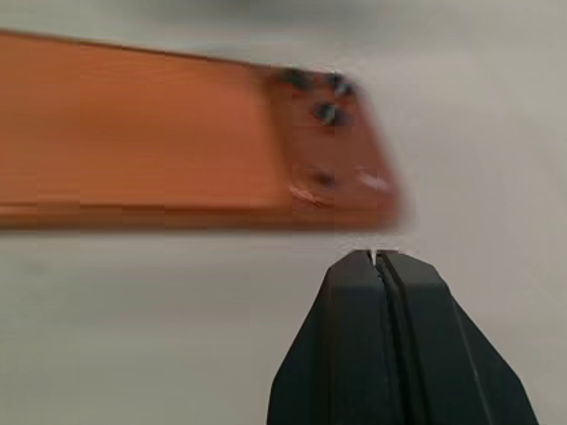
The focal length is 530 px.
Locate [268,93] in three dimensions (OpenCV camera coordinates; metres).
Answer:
(-0.006, -0.050, 0.226)

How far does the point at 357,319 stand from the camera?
0.229 ft

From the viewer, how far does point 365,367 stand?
0.063m

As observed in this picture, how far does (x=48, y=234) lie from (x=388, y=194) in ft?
0.411

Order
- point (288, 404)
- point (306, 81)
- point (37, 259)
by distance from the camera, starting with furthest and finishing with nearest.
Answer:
1. point (306, 81)
2. point (37, 259)
3. point (288, 404)

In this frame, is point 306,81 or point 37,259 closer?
point 37,259

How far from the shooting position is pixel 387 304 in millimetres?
73

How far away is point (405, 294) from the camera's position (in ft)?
0.238

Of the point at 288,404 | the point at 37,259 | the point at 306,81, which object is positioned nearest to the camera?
the point at 288,404

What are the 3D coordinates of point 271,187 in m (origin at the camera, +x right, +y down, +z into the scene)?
(-0.004, -0.009, 0.197)

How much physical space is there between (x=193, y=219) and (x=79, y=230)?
0.118 feet

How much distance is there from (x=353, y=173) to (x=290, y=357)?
150mm

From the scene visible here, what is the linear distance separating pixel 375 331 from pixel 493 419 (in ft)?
0.059

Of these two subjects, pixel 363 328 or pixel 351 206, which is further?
pixel 351 206

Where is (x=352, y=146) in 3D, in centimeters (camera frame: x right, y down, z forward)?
(2.9, -2.8, 22.0)

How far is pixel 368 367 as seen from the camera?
63 millimetres

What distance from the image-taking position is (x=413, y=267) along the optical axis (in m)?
0.081

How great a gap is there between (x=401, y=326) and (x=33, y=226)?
0.136 meters

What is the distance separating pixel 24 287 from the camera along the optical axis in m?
0.157

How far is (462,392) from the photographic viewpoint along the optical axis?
6.0cm

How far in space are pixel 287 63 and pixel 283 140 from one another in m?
0.062

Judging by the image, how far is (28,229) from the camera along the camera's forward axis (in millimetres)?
167

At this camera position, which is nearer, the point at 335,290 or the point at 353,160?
the point at 335,290
